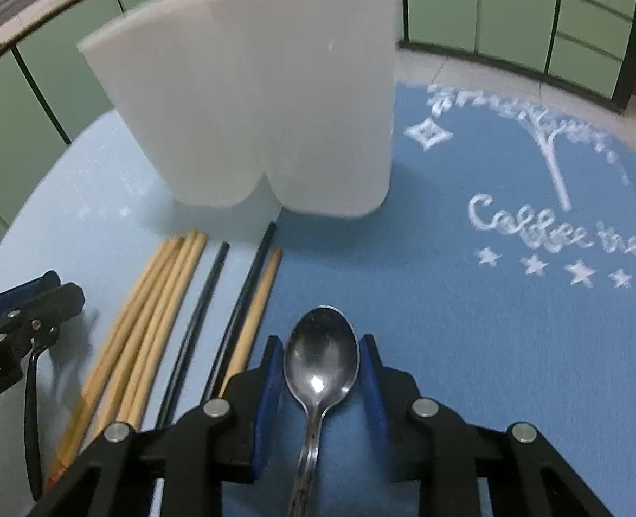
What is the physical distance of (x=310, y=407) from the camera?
11.3cm

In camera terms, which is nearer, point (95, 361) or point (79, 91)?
point (95, 361)

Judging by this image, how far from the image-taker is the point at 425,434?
6.9 cm

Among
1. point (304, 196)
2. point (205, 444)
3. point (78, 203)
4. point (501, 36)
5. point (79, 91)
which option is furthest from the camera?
point (501, 36)

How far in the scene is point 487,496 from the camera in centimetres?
9.0

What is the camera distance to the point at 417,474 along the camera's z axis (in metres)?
0.063

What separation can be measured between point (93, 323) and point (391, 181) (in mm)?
199

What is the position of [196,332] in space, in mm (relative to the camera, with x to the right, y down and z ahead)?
(-59, 36, 152)

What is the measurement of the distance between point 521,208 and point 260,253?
0.151 meters

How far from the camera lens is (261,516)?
101 mm

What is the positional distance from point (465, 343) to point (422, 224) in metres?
0.067

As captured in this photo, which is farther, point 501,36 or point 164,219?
point 501,36

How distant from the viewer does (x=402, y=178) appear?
0.190 m

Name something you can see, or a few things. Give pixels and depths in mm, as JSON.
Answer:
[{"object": "white two-compartment holder", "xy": [265, 89], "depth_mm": 122}, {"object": "metal spoon", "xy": [321, 355], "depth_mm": 120}, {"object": "chopsticks", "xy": [157, 328], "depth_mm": 155}, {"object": "darker blue mat", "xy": [509, 344], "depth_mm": 126}]

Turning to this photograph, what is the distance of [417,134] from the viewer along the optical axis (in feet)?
0.697

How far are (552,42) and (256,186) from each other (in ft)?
5.472

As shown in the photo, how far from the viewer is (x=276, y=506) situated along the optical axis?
0.338 ft

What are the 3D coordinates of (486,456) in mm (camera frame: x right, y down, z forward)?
(40, 47, 61)
